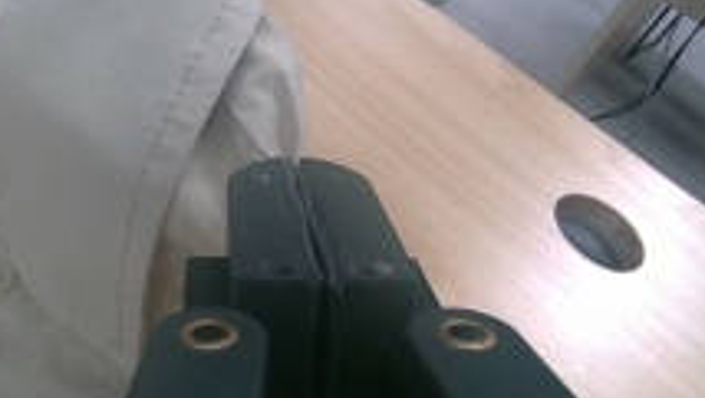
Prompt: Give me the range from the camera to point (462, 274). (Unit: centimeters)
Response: Maybe 33.5 centimeters.

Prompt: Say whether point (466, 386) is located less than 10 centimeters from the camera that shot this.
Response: yes

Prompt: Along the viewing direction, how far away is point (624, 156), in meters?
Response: Somewhere near 0.451 meters.

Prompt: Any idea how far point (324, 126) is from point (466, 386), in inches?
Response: It comes to 12.0 inches.

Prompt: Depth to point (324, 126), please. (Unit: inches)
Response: About 14.3 inches from the camera.

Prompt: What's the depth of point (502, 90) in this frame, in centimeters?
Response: Around 44.8 centimeters.

